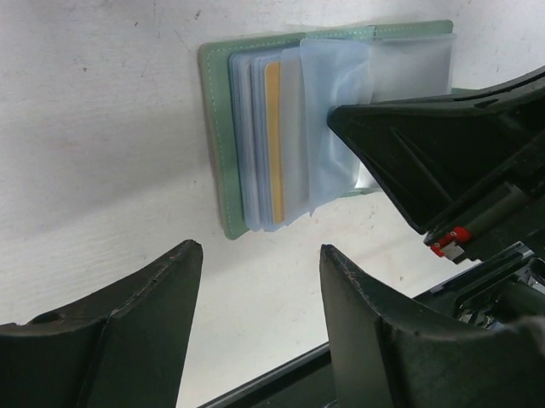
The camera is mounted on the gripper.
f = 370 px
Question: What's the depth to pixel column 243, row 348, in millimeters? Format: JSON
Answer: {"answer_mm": 272}

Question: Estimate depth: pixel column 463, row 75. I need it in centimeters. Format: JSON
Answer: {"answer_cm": 27.0}

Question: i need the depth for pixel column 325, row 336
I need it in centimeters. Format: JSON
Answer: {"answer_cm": 32.3}

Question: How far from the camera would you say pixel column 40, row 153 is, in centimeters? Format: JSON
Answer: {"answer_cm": 15.0}

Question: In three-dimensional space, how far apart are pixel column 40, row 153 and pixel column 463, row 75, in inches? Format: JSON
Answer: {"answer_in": 10.8}

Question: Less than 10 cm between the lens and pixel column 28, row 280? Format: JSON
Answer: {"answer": false}

